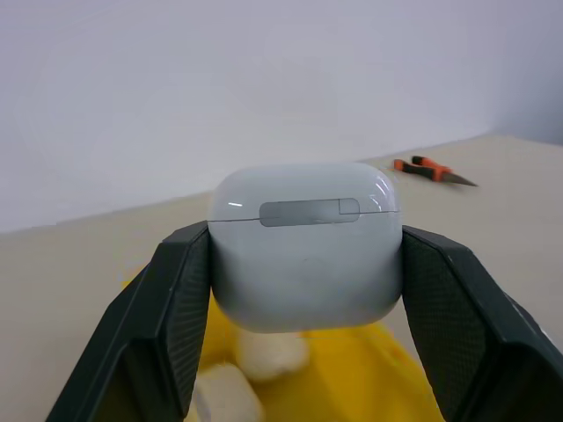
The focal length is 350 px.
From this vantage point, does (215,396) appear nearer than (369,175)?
No

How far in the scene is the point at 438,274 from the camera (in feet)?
0.24

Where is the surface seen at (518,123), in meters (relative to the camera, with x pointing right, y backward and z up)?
(0.593, -0.856, 0.223)

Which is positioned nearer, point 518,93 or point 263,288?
point 263,288

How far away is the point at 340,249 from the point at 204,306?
37 millimetres

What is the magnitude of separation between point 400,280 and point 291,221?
0.03 m

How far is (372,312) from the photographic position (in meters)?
0.09

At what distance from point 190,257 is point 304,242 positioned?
0.03m

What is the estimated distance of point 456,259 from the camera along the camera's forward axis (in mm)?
71

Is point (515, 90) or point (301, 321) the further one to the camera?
point (515, 90)

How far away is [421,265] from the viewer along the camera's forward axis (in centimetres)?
8.3

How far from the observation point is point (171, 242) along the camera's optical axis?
3.19 inches

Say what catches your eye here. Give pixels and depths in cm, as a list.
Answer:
- case (303,251): 8.7 cm

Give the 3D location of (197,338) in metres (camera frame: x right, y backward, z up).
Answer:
(-0.019, -0.079, -0.029)

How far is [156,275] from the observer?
0.07 meters

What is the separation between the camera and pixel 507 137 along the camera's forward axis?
0.86 m

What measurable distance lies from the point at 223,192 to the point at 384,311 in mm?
52

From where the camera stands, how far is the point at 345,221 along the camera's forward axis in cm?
8.8
